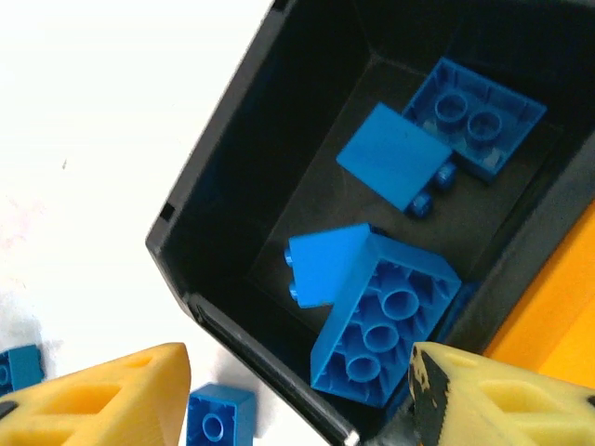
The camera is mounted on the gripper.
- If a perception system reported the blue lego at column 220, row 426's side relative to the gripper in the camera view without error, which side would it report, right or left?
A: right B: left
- B
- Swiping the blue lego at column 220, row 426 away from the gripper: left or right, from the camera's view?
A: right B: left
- B
